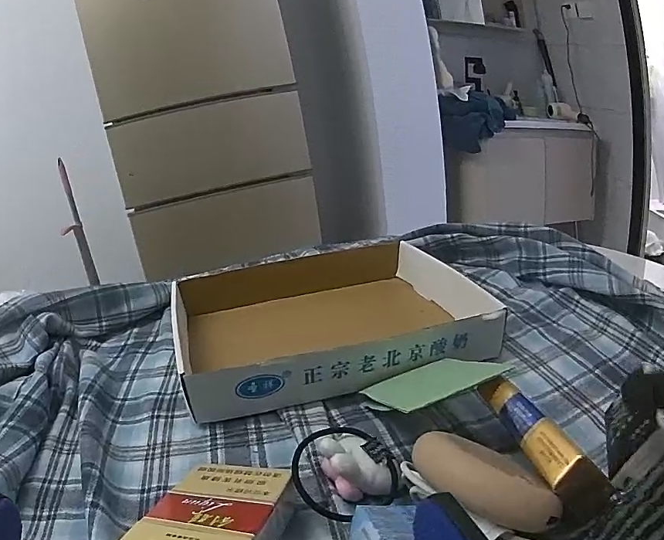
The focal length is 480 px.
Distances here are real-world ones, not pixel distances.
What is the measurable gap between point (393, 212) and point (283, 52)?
0.607 m

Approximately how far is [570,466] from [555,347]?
0.655 ft

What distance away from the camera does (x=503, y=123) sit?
1.510m

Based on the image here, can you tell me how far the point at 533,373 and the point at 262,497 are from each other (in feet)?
0.755

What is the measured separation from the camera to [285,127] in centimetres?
126.6

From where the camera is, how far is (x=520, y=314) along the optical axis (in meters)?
0.417

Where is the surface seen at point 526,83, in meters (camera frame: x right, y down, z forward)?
(0.972, -0.913, 2.038)

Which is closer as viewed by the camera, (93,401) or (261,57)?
(93,401)

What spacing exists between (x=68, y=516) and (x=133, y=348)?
21.0 cm

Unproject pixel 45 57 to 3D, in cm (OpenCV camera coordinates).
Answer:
(-94.9, -82.1, 136.0)

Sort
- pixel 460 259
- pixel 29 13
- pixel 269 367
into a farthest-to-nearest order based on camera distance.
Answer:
pixel 29 13
pixel 460 259
pixel 269 367

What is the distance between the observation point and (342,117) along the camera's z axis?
163.5cm

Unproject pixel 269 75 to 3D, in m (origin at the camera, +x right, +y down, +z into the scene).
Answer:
(-0.141, -0.531, 1.209)

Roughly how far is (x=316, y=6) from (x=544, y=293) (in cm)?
147.7

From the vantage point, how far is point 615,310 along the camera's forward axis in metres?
0.396

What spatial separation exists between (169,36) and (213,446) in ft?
3.723

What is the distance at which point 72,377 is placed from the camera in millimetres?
347

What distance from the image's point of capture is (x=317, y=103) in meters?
1.746

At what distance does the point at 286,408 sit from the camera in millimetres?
303

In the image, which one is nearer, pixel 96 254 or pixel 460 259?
pixel 460 259

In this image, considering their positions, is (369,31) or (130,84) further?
(369,31)

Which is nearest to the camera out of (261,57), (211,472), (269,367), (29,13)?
(211,472)

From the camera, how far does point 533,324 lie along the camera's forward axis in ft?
1.301
